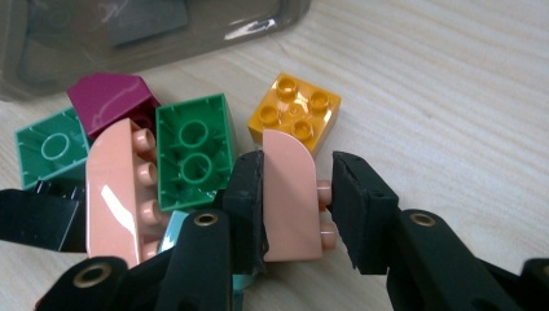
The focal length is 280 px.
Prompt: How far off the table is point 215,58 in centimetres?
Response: Its height is 0.0 cm.

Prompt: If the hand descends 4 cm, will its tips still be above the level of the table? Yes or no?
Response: No

